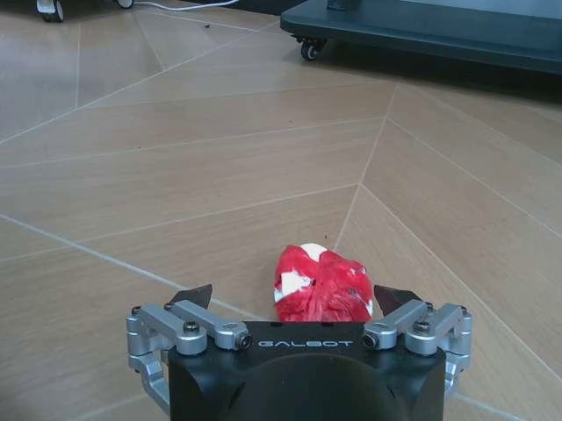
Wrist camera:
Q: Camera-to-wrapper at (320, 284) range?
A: 22 centimetres
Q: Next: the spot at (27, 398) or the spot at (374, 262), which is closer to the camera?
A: the spot at (27, 398)
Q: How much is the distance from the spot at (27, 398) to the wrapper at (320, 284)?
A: 18 centimetres
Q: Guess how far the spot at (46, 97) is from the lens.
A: 50 centimetres
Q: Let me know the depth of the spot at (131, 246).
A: 29 centimetres
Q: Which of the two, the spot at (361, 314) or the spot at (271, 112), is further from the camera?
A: the spot at (271, 112)
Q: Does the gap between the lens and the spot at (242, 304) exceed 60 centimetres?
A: no
